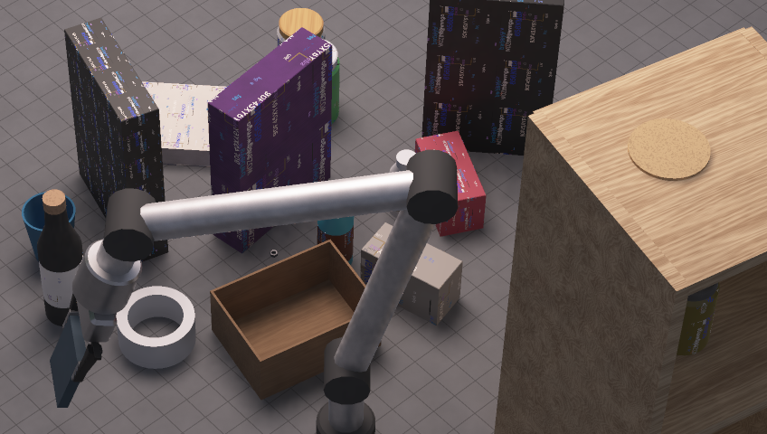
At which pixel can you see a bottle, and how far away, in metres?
(58, 257), 3.013 metres

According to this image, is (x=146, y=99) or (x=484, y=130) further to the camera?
(x=484, y=130)

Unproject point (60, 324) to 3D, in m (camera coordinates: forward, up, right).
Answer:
(3.115, -0.148, -0.445)

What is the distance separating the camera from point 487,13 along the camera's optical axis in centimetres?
315.1

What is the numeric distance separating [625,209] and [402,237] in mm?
330

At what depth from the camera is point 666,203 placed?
247.0cm

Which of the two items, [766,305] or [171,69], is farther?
[171,69]

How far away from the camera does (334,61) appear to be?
330.2cm

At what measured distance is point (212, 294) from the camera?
3056 millimetres

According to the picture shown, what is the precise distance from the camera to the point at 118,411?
302.4cm

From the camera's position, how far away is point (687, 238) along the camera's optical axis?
243.7cm

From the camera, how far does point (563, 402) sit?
9.054 feet

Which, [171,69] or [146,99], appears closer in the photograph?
[146,99]

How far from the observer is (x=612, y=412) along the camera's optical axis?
2641 millimetres

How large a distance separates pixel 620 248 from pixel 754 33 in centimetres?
36.0

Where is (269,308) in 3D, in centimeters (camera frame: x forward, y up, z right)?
(314.6, -12.8, -15.8)

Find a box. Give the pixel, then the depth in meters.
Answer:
(113, 119), 3.012 meters

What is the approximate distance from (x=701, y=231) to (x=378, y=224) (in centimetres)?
88.7

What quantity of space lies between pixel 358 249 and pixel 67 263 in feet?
1.436
